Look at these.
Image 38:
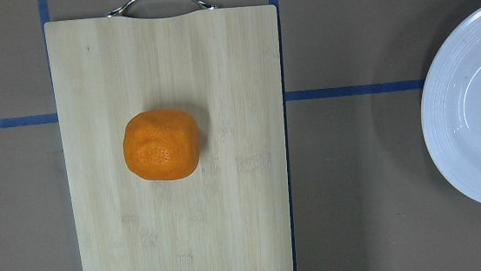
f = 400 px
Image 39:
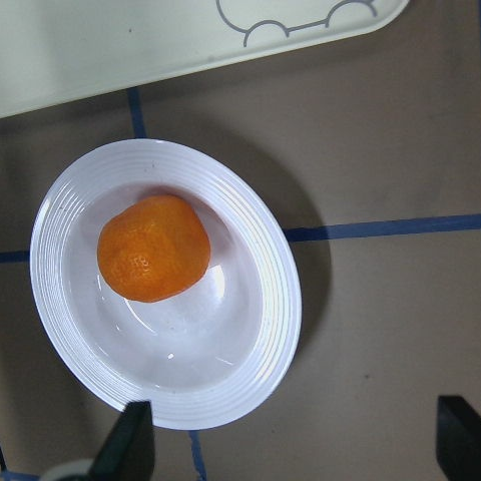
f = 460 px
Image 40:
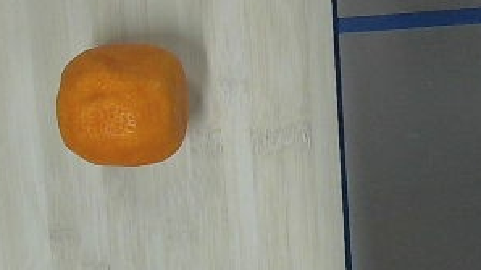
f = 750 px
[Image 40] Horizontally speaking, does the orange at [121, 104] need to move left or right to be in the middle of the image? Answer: Right.
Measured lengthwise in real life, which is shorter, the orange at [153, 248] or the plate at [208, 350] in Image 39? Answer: The orange.
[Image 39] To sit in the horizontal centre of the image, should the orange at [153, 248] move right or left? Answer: Right.
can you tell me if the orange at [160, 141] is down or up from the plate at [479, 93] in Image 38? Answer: Down.
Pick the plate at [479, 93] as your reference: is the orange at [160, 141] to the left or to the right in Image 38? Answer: Left.
